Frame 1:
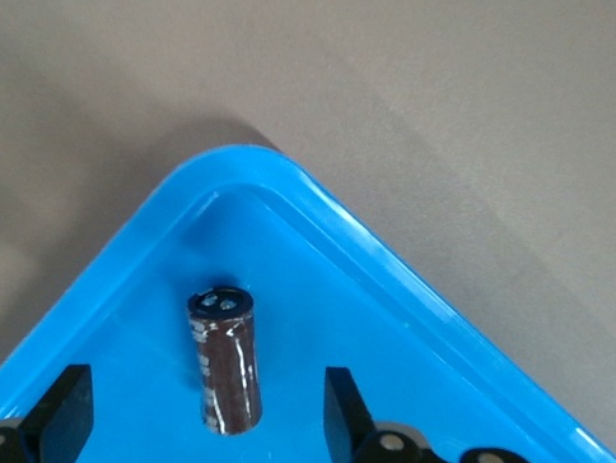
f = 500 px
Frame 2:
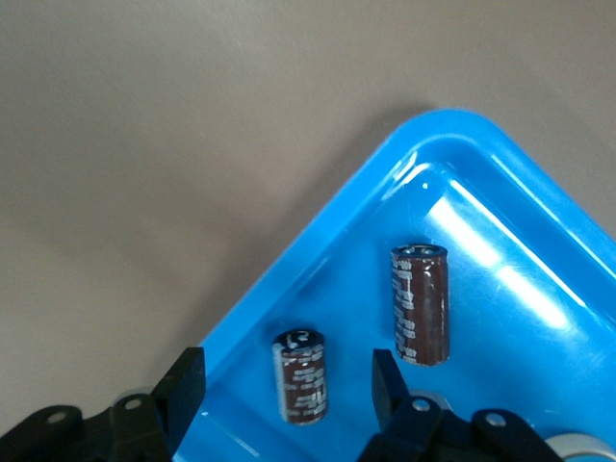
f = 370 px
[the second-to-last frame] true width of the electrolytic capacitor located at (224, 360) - 2.5 centimetres
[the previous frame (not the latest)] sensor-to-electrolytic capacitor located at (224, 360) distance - 20.7 centimetres
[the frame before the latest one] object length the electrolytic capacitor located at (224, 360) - 6.7 centimetres
